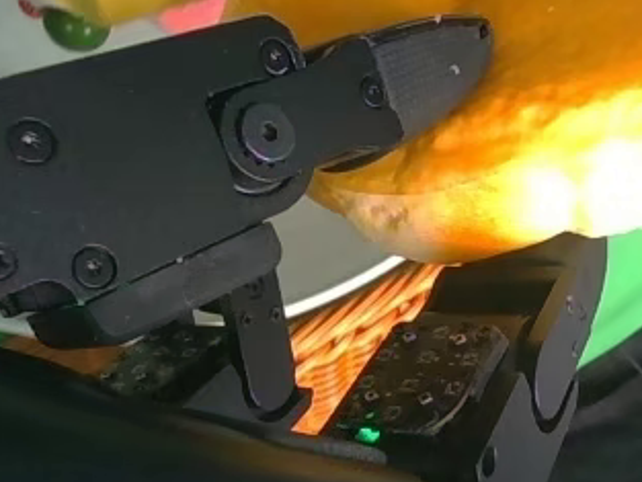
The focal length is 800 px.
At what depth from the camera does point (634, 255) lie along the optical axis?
1.541 ft

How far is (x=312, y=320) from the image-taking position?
0.224m

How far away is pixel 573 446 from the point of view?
2.911 ft

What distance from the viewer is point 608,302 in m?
0.484

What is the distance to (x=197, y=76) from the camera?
0.080 metres
